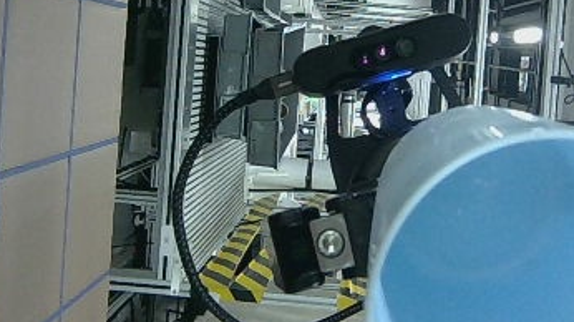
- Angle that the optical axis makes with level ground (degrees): 5°
